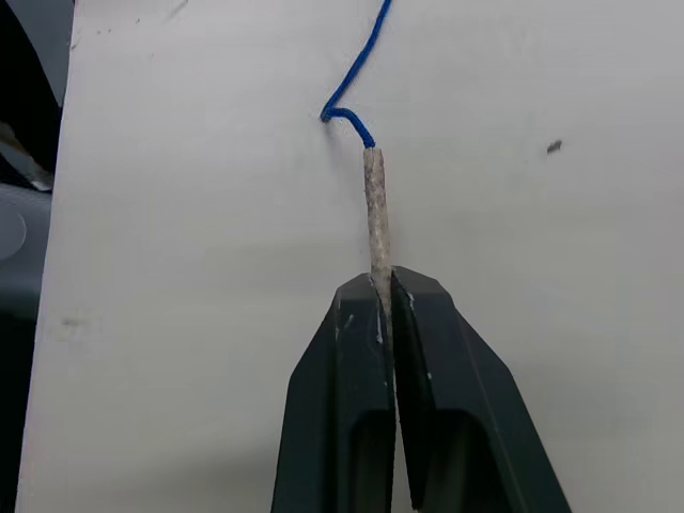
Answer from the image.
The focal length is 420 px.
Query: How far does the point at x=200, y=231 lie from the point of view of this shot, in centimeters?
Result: roughly 13.1 centimeters
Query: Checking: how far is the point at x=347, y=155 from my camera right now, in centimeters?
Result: roughly 13.9 centimeters
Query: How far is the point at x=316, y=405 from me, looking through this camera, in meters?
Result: roughly 0.063 meters
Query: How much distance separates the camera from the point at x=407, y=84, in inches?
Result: roughly 5.9 inches
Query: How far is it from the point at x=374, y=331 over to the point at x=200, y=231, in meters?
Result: roughly 0.082 meters
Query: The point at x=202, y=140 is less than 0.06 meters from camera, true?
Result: nope
